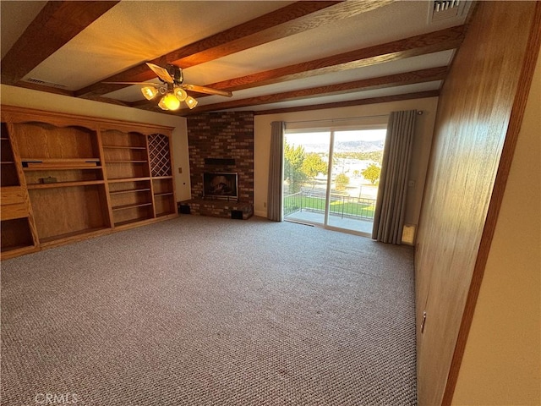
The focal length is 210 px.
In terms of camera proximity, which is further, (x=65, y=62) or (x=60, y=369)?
(x=65, y=62)

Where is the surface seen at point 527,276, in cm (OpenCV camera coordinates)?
(72, 20, 60)

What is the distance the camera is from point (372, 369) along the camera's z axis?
153 centimetres

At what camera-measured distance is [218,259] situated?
310cm

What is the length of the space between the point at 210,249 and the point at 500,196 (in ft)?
10.9

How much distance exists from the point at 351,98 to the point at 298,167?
165cm

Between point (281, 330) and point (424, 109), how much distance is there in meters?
3.71

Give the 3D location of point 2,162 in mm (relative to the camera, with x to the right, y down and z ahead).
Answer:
(-3611, -542, 2875)

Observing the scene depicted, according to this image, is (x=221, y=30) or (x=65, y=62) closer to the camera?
(x=221, y=30)

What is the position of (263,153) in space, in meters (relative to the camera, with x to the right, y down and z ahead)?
(-0.17, -1.15, 4.95)

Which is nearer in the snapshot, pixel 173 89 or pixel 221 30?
pixel 221 30

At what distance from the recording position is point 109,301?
2174 millimetres

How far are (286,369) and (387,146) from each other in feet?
11.3

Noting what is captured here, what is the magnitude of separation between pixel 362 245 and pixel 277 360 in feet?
8.41

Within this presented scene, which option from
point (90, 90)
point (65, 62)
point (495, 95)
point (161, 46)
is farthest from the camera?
point (90, 90)

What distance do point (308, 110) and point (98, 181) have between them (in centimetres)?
413

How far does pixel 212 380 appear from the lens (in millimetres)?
1440

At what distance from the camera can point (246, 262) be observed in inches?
118

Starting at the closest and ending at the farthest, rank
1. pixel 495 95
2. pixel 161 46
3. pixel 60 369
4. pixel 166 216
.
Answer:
1. pixel 495 95
2. pixel 60 369
3. pixel 161 46
4. pixel 166 216

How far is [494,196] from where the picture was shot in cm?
64

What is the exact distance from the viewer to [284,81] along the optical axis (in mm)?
2768

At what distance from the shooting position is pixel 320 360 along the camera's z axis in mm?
1590

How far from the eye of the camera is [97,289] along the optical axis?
236 centimetres
